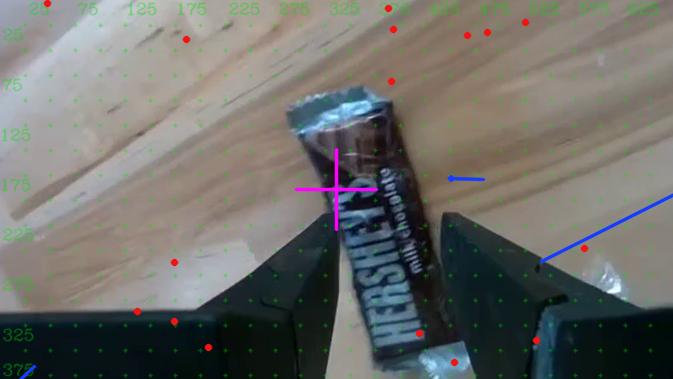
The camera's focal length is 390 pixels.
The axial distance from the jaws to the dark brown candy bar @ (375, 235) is 0.3 in.
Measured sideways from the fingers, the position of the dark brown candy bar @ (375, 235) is 0.2 in left.
